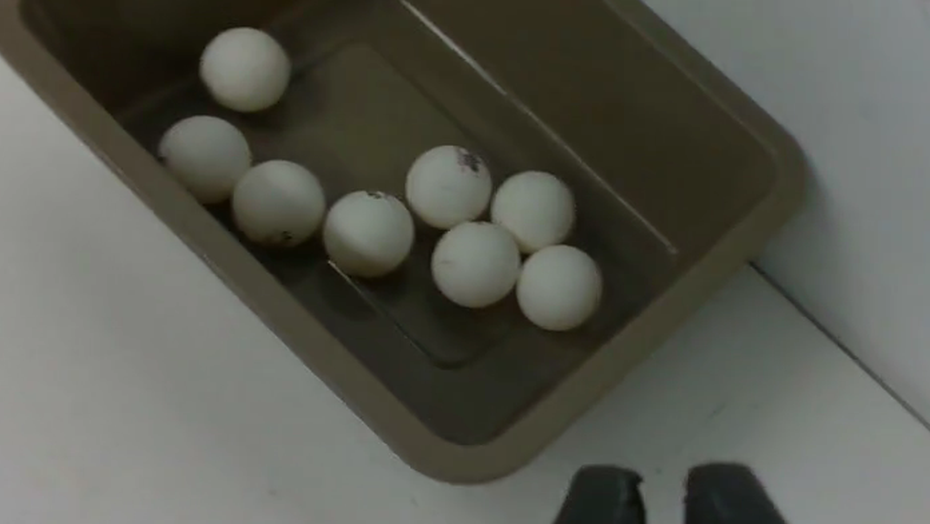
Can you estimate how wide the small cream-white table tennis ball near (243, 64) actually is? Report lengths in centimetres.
4.1 centimetres

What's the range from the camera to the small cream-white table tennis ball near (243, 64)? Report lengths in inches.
22.8 inches

